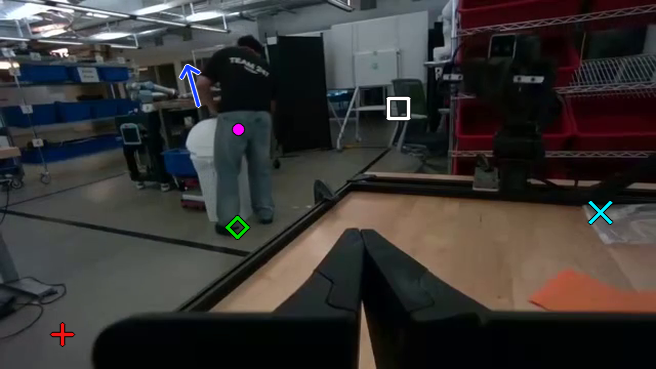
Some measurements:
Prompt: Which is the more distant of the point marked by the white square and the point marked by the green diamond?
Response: The point marked by the white square

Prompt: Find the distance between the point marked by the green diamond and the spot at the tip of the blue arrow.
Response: 4.12 m

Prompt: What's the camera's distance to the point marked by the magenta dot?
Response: 2.35 m

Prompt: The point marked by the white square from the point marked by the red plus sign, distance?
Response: 2.94 m

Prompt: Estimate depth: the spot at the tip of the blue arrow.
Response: 5.53 m

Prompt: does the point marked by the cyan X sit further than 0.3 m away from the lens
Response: Yep

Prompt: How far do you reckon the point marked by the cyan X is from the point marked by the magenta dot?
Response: 2.15 m

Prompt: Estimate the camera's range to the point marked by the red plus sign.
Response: 1.59 m

